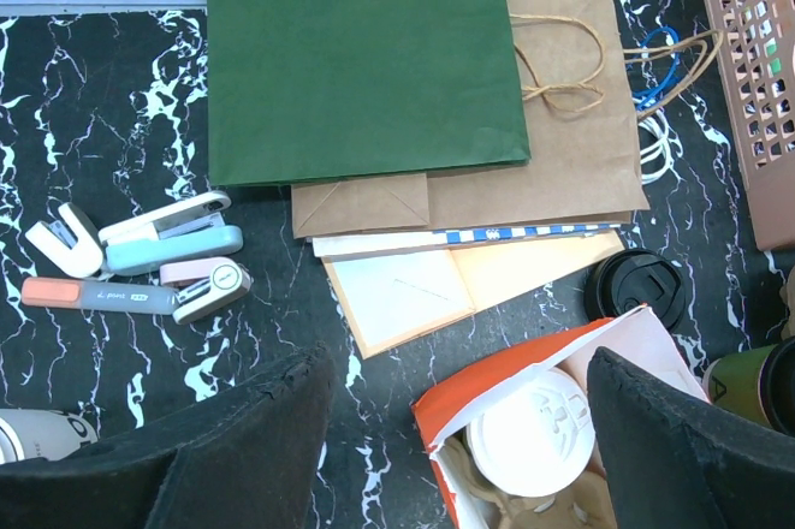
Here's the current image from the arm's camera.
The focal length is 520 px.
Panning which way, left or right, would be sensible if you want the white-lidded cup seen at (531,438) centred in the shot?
right
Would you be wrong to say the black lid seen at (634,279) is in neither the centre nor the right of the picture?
yes
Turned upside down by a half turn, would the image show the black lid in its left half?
yes
